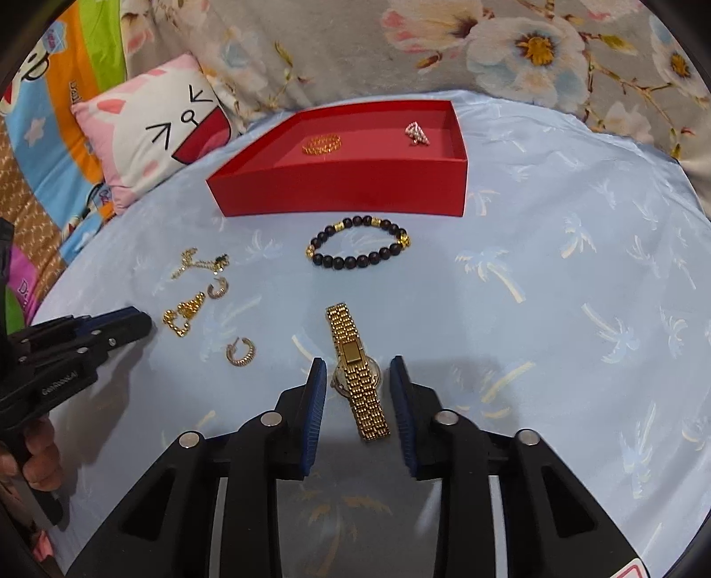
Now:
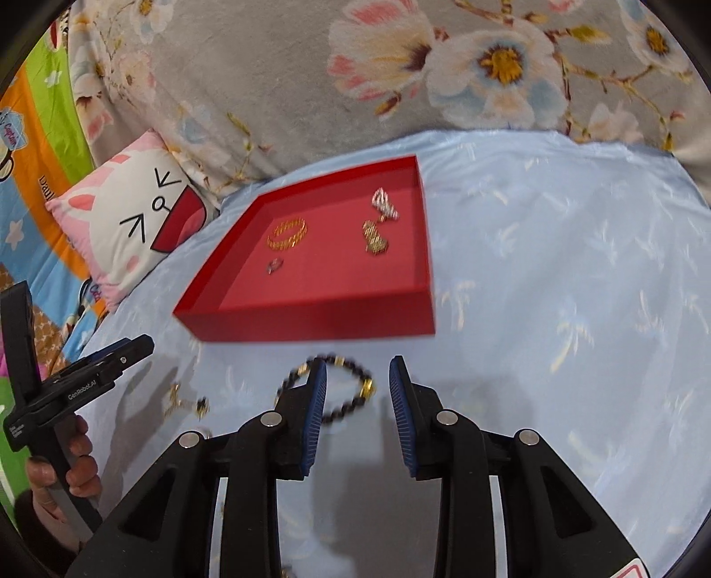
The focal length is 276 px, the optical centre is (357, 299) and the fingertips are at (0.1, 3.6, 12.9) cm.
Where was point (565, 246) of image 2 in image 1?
[572, 186]
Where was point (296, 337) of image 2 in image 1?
[327, 208]
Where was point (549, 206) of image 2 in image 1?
[561, 160]
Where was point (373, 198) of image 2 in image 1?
[406, 129]
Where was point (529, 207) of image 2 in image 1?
[543, 158]
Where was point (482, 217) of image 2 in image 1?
[502, 155]
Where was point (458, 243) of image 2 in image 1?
[480, 167]
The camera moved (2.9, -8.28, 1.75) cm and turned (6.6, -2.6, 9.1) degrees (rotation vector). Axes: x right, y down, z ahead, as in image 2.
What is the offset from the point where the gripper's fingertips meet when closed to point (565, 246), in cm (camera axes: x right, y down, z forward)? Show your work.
In image 1: (572, 186)
Lens distortion: too large to triangulate
Estimated depth ≈ 19.3 cm
Right of the camera ≈ 18.9 cm
Down from the camera ≈ -4.8 cm
Offset = (right, down, depth) − fingertips = (18.9, -4.8, 19.3) − (0.1, 3.6, 12.9) = (18.8, -8.4, 6.4) cm
Between the fingers? no
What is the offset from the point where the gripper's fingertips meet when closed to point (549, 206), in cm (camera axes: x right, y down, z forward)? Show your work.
In image 1: (561, 160)
Lens distortion: too large to triangulate
Estimated depth ≈ 23.2 cm
Right of the camera ≈ 20.9 cm
Down from the camera ≈ -10.1 cm
Offset = (right, down, depth) − fingertips = (20.9, -10.1, 23.2) − (0.1, 3.6, 12.9) = (20.8, -13.7, 10.3) cm
Between the fingers? no
